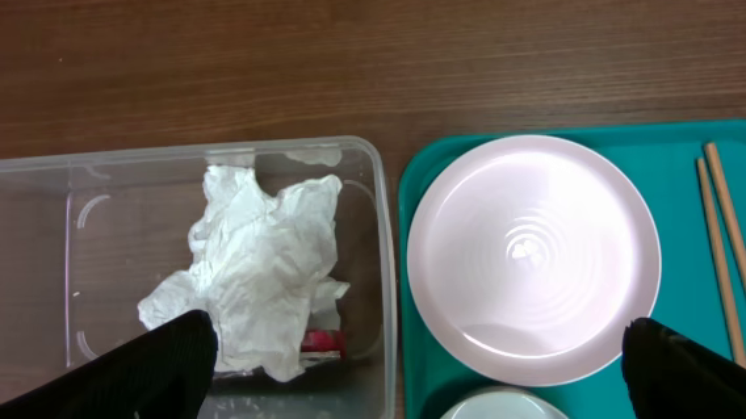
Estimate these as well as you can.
Question: From the jaws, how far left or right is the white bowl located at x=535, y=242, in inches?
Answer: Just about 3.5in right.

Question: How far does the hand need to go straight ahead to be even with the white bowl located at x=535, y=242, in inches?
Answer: The white bowl located at x=535, y=242 is 8.4in ahead.

